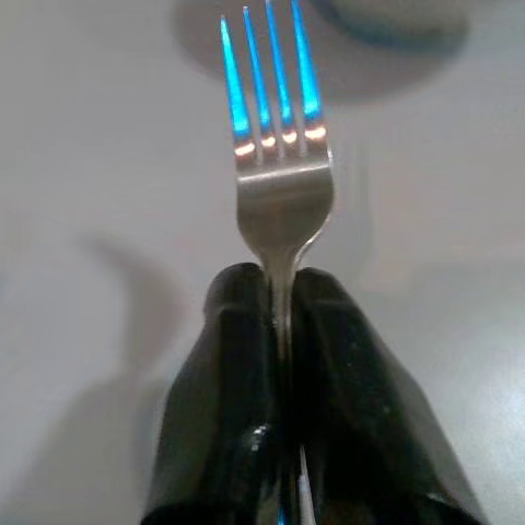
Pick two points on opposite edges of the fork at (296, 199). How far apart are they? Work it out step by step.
Real size ~ 2.3 cm
Endpoints: (238, 204), (333, 196)
Size in pixels = sqrt((333 - 238)**2 + (204 - 196)**2) = 95 px
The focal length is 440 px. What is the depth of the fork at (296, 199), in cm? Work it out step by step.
Distance = focal length * real size / size in pixels = 440 * 2.3 / 95 = 10.7 cm
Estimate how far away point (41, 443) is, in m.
0.141
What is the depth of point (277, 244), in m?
0.103
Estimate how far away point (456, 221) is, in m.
0.181
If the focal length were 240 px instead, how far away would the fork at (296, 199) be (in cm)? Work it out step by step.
Distance = focal length * real size / size in pixels = 240 * 2.3 / 95 = 5.8 cm
